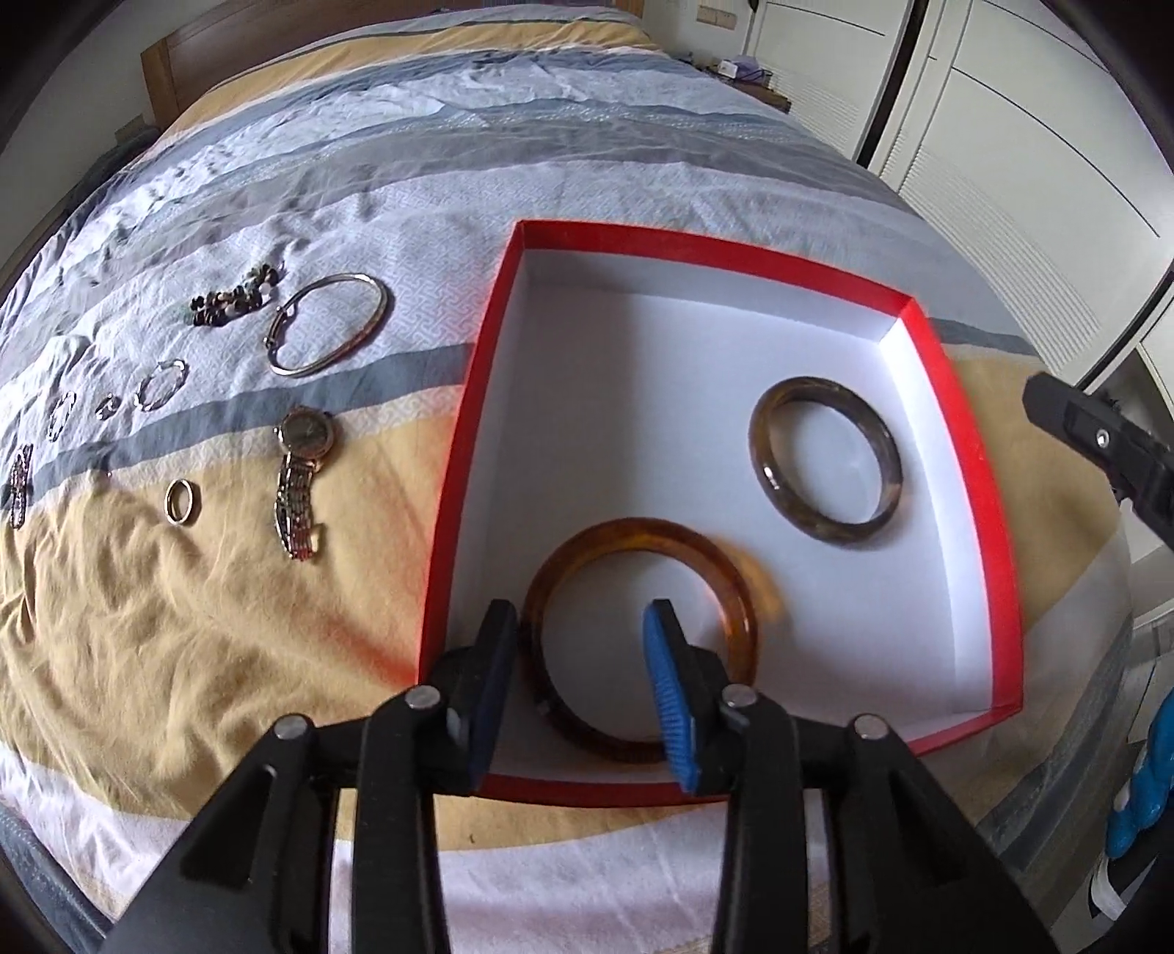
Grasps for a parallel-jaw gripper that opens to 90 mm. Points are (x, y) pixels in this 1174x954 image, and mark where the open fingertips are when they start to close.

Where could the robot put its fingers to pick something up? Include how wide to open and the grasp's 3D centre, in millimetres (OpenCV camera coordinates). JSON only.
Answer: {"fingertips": [[754, 381], [894, 535]], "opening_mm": 90, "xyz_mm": [103, -16, 168]}

